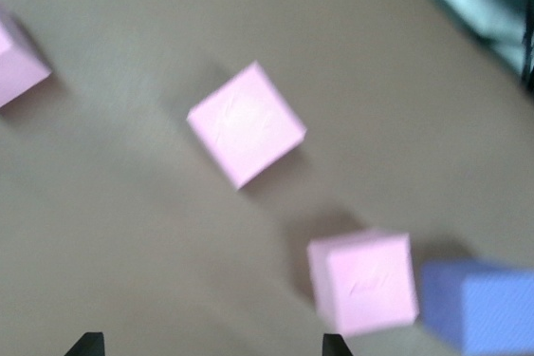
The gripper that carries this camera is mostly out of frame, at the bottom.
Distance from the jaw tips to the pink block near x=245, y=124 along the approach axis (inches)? 4 inches along the approach axis.
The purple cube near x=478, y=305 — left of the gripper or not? no
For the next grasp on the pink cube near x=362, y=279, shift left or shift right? Right, that's it.
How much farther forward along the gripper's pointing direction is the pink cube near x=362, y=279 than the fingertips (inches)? The pink cube near x=362, y=279 is 4 inches ahead.
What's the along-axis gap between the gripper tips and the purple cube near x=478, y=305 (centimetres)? Approximately 11 centimetres.
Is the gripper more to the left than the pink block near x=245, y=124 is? yes
